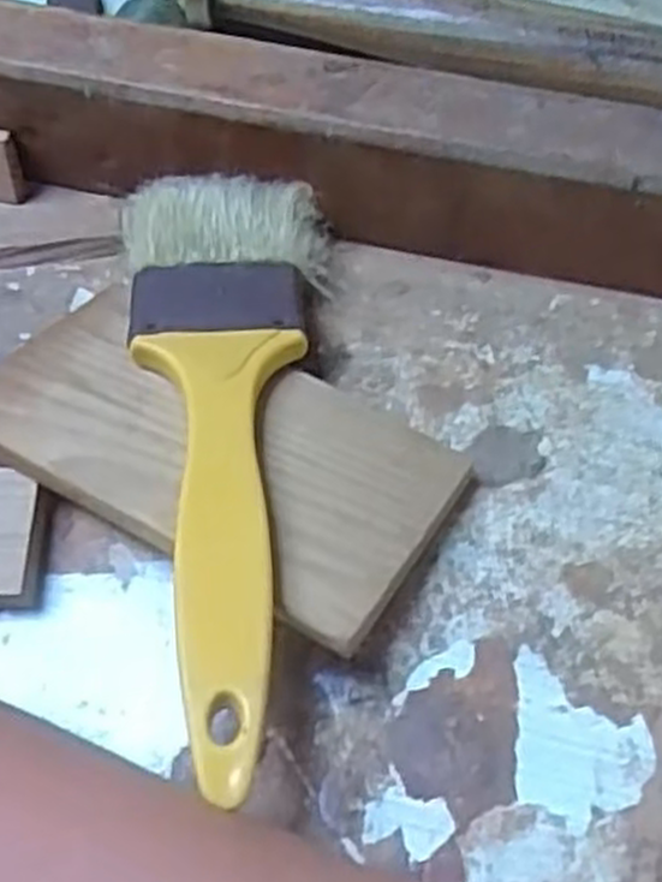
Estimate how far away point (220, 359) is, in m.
0.23
